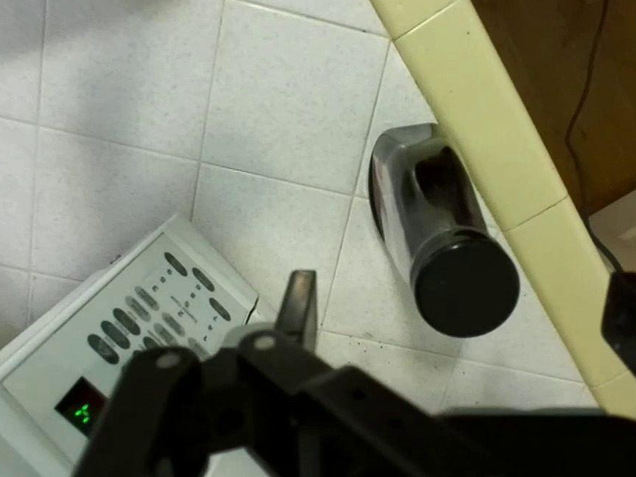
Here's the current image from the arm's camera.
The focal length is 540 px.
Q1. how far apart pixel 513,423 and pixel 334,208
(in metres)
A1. 0.295 m

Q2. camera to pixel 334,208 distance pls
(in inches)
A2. 15.0 in

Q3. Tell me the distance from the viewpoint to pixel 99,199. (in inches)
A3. 15.3 in

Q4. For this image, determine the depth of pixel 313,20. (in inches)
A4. 13.5 in

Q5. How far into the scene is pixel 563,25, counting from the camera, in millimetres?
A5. 1106 mm

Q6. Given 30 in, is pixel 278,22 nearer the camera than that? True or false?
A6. true

